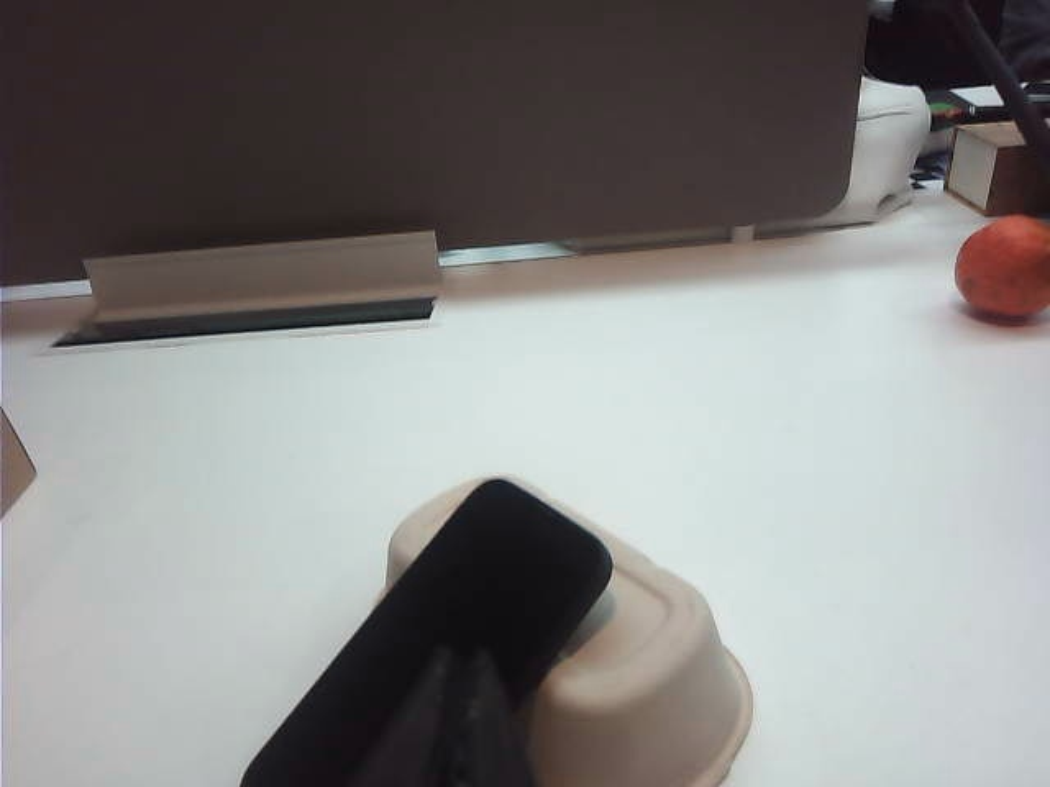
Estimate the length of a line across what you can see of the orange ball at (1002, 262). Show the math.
Actual size ≈ 7.5 cm
Edge pixels: (1002, 218), (1002, 315)
Apparent size = 315 − 218 = 97 px
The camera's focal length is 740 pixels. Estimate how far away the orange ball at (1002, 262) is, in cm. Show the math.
Distance = focal length × actual size / apparent size = 740 × 7.5 / 97 = 57.2 cm
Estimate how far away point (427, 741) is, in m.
0.080
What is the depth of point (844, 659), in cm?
33.3
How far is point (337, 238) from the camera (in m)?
0.802
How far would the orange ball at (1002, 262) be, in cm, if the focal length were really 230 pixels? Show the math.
Distance = focal length × actual size / apparent size = 230 × 7.5 / 97 = 17.8 cm
